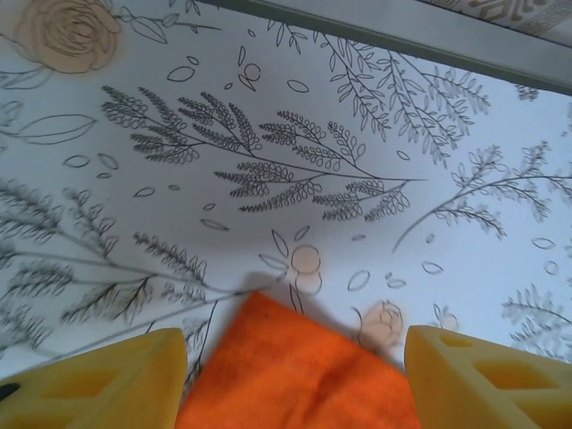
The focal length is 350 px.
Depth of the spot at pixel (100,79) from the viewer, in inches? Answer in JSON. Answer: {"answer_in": 4.2}
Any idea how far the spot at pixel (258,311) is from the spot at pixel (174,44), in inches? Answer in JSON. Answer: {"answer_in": 3.6}
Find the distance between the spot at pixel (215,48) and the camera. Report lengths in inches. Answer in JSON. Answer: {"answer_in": 4.6}
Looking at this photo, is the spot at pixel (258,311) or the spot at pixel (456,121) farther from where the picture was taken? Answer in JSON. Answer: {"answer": "spot at pixel (456,121)"}
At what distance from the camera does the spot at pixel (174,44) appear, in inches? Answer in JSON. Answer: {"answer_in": 4.5}
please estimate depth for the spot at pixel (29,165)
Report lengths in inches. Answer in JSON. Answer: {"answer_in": 4.0}
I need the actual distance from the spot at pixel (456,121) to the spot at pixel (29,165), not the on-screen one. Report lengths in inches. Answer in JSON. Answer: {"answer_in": 5.9}
